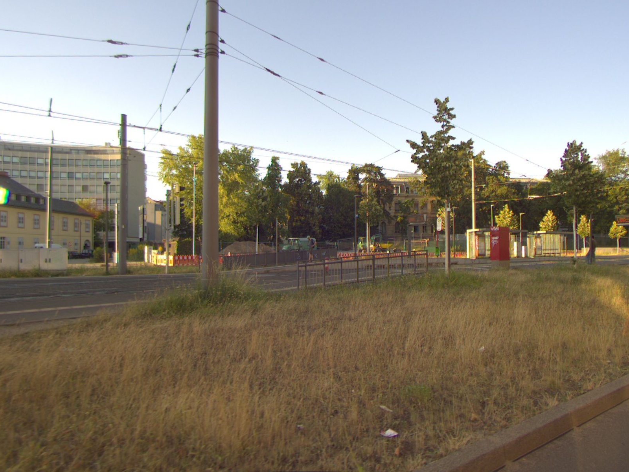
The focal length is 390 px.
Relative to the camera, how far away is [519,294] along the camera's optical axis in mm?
10717

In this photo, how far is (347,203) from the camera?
249 feet

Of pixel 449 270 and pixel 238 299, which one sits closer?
pixel 238 299

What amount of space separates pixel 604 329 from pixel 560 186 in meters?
15.2

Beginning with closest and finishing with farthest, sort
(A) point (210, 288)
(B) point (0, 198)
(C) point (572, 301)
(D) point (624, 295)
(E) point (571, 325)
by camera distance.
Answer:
(E) point (571, 325) → (A) point (210, 288) → (C) point (572, 301) → (D) point (624, 295) → (B) point (0, 198)

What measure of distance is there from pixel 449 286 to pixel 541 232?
132 ft

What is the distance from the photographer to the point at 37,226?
7131 cm

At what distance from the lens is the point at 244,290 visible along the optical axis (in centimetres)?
924

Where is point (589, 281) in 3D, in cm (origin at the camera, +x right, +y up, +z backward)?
(935, -148, -1325)

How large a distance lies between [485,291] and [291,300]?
5722 mm

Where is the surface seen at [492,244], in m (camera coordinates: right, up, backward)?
(8.33, -0.37, -18.22)

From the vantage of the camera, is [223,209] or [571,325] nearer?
[571,325]

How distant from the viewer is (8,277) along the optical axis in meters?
16.2

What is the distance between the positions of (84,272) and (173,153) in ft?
183

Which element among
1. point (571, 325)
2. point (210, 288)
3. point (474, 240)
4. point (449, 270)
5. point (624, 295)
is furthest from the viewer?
point (474, 240)

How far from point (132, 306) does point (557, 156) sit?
20.2 metres

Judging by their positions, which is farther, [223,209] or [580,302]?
[223,209]

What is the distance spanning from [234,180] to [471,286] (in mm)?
62096

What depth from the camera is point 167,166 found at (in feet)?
221

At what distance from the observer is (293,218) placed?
77.9 metres

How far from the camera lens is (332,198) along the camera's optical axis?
7695 centimetres

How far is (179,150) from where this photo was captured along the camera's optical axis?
7491 centimetres

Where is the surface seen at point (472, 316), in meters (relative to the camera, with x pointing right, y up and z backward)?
(2.90, -1.43, -7.14)
